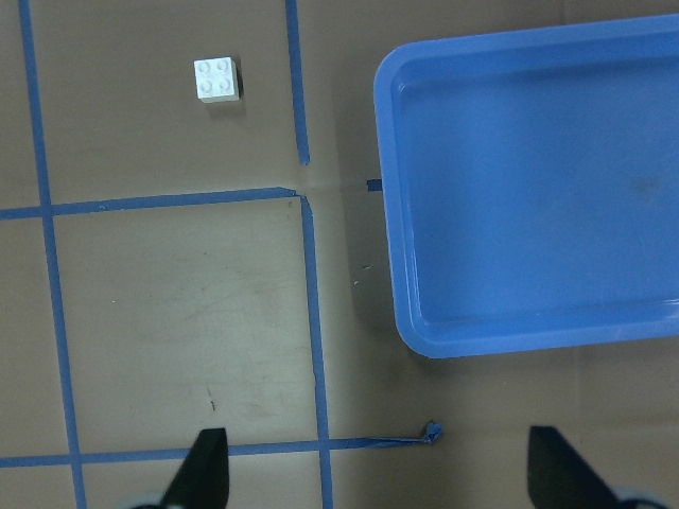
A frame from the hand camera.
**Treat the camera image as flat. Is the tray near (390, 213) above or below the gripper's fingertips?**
above

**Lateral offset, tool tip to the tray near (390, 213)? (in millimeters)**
26 to the right

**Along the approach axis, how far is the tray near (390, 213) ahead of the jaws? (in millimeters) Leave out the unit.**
263

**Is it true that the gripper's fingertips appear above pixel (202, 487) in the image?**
yes

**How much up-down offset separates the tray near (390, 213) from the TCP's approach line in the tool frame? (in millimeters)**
64 up

